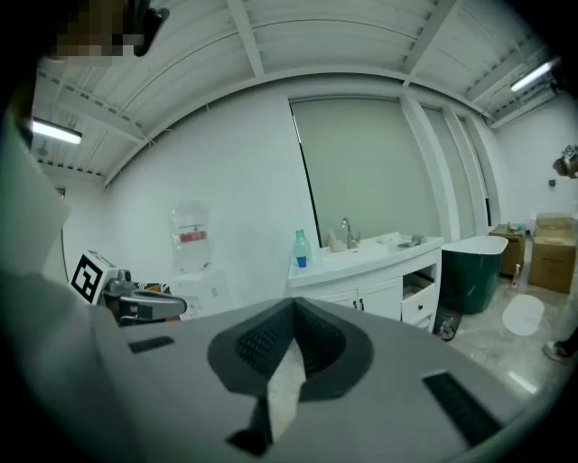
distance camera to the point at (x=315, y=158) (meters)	1.27
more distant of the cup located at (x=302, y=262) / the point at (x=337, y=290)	cup located at (x=302, y=262)
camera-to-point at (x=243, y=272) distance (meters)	1.19
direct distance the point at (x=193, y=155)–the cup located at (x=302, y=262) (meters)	1.62
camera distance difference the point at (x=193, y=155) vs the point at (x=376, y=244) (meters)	0.21
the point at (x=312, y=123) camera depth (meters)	1.28
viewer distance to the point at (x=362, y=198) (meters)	1.25
